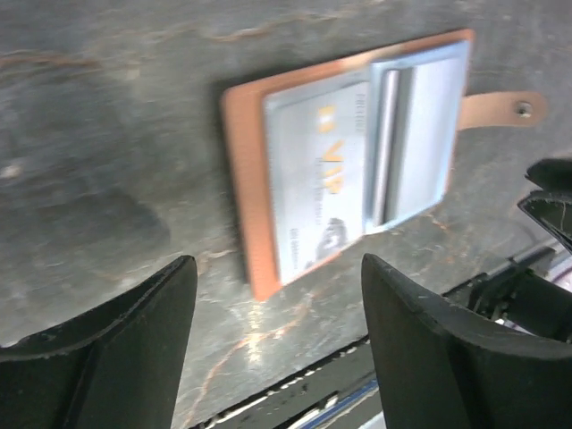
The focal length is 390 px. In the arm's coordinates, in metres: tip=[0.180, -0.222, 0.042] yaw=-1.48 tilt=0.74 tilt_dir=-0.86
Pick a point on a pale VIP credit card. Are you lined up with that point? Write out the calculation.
Pale VIP credit card: pixel (316, 111)
Where the gripper would land if lowered straight down: (240, 235)
Error right in the image ~ 0.036 m
Error up in the image ~ 0.050 m
Image right, in the arm's axes = (cos(yaw), sin(yaw)) = (cos(-1.48), sin(-1.48)) = (0.091, -0.996)
Image up, in the arm's axes = (-sin(yaw), cos(yaw)) = (0.996, 0.091)
Move = error right * image right + error up * image up = 0.036 * (0.091, -0.996) + 0.050 * (0.996, 0.091) = (0.053, -0.031) m
New position = tip + move = (0.180, -0.222) + (0.053, -0.031) = (0.233, -0.253) m
Length of the move = sqrt(0.053**2 + (-0.031)**2) = 0.061 m
Lined up (within 0.02 m)? 0.061 >= 0.02, so no
